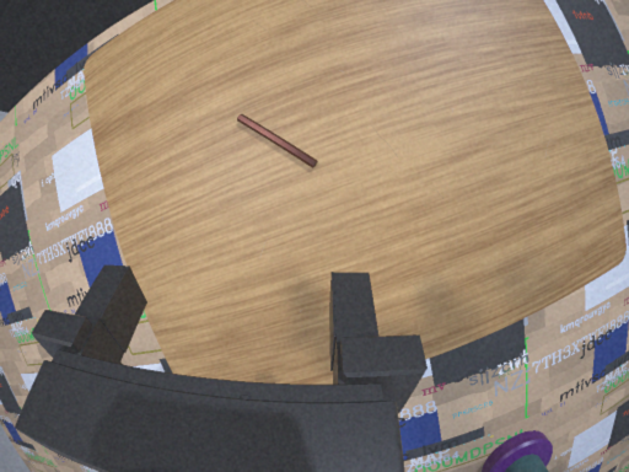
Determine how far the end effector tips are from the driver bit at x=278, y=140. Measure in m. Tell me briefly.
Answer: About 0.156 meters.
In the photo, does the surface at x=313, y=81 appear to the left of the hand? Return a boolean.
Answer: false
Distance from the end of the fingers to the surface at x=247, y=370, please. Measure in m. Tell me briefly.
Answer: Estimated at 0.186 meters.
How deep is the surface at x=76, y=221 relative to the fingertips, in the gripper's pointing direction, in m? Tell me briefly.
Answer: 0.144 meters from the fingertips.
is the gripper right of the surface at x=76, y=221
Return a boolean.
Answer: true
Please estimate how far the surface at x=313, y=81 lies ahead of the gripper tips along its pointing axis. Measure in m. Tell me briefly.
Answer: 0.186 meters in the pointing direction.
